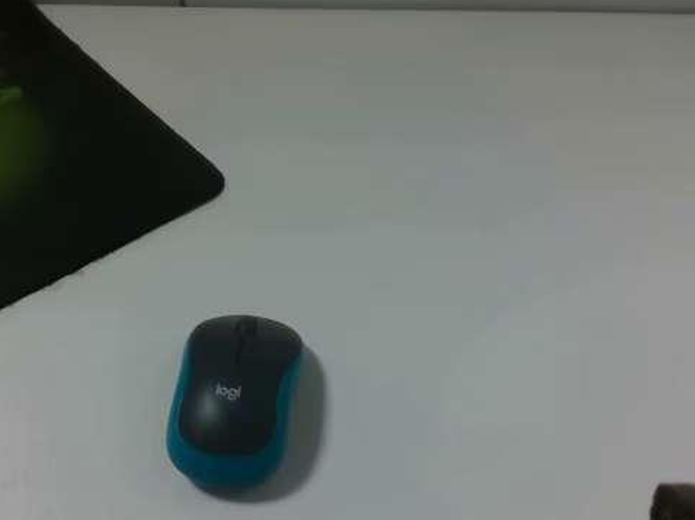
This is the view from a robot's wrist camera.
<question>Can you tell how far the mouse is from the camera? (Unit: mm)</question>
<answer>402mm</answer>
<question>The mouse — how wide is it in reality? (Unit: mm)</question>
<answer>51mm</answer>
